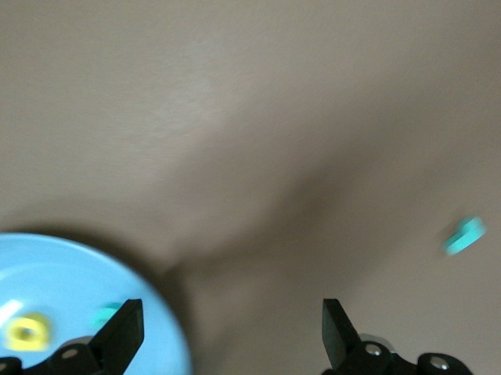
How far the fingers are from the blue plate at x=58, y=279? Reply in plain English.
Straight-line range from the fingertips to the blue plate: 5.1 inches.
